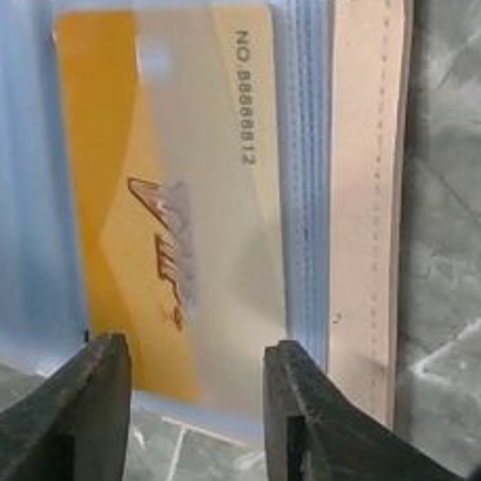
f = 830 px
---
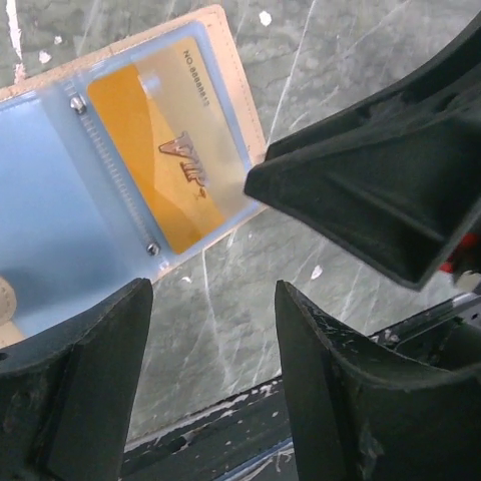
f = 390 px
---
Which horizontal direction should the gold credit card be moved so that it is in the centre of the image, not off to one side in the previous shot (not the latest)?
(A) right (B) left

A

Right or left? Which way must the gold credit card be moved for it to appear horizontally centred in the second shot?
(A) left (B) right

B

